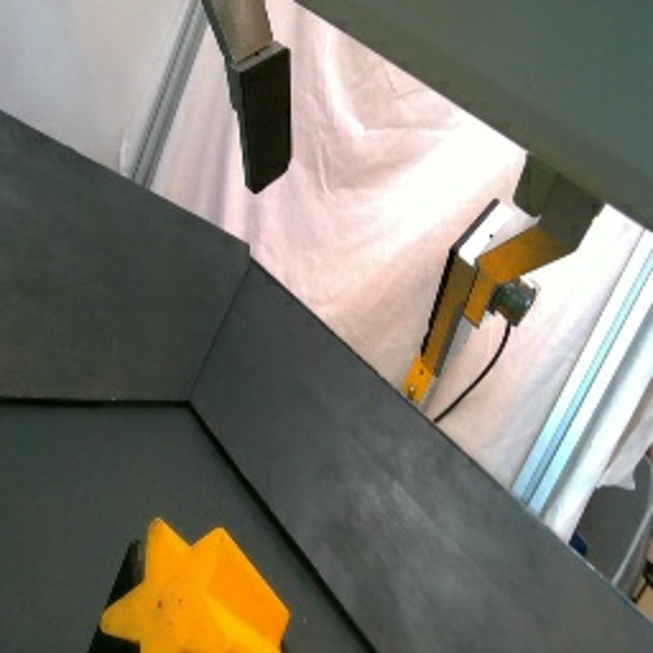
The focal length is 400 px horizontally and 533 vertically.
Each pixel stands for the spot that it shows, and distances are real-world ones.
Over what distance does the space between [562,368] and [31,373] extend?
0.602 metres

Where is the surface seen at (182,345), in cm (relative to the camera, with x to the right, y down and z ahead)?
(-17.8, 1.6, 52.1)

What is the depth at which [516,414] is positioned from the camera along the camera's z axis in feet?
1.772

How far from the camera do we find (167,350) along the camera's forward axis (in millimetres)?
499

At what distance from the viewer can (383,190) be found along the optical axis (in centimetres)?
68.7

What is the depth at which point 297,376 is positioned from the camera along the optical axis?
21.14 inches

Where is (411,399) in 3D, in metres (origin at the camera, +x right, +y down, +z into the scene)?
(0.133, 0.075, 0.572)

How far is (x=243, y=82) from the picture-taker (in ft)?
0.434

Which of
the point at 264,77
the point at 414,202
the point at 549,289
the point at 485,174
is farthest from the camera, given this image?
the point at 414,202

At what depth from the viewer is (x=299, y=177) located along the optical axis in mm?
784

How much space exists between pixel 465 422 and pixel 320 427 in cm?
22.2

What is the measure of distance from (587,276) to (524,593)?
1.015ft

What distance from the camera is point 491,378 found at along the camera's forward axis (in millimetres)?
560

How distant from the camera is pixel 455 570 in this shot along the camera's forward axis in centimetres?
40.7

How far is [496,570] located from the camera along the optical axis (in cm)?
40.7

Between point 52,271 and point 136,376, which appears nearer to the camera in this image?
point 52,271

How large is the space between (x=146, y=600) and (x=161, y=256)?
1.336 ft

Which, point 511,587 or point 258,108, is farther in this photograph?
point 511,587

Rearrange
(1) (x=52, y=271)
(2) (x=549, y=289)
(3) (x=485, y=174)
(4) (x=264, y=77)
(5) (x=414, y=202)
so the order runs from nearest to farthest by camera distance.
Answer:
(4) (x=264, y=77) < (1) (x=52, y=271) < (2) (x=549, y=289) < (3) (x=485, y=174) < (5) (x=414, y=202)

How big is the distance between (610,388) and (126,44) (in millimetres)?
1049

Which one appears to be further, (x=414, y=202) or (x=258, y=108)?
(x=414, y=202)

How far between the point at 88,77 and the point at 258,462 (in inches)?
31.42

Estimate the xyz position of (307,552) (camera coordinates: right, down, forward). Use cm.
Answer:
(-1.2, 17.5, 41.7)
